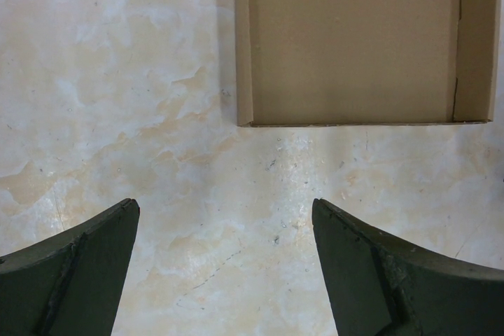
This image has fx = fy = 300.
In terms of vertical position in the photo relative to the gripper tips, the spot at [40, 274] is further down.
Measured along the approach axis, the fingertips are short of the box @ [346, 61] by 0.147 metres.
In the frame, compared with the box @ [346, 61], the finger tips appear lower.
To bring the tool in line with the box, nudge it right.
